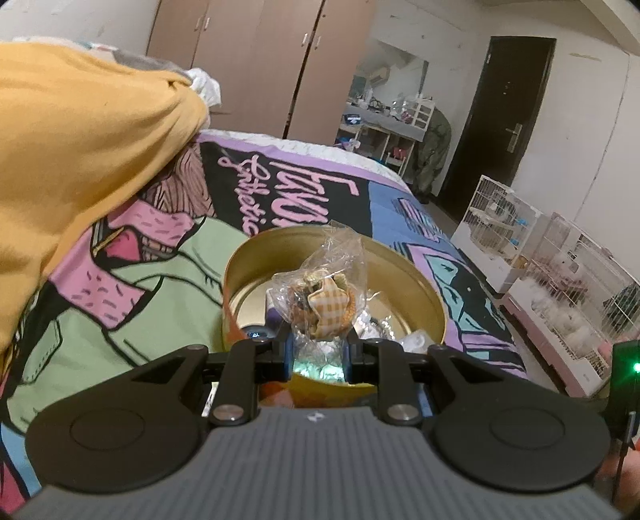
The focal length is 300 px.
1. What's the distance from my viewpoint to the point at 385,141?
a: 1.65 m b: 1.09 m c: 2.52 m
c
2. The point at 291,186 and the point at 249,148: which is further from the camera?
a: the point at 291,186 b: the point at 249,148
b
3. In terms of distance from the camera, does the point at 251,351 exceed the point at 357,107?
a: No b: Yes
a
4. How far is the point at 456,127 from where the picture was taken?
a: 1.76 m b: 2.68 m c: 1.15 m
b
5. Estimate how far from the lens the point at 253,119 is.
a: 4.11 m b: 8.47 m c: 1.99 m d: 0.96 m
c
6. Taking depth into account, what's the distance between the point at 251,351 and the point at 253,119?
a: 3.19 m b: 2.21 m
b
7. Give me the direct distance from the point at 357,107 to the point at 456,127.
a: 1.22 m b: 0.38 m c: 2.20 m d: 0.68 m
a
